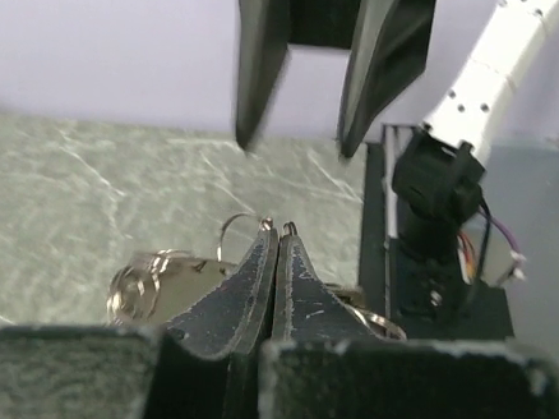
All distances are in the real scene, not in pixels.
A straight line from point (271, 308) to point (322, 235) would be 51.9 cm long.
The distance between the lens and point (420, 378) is 3.2 cm.
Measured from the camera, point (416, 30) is 19.3 cm away.
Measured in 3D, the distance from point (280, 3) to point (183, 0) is 62.1 cm.
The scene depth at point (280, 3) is 18.1 cm.
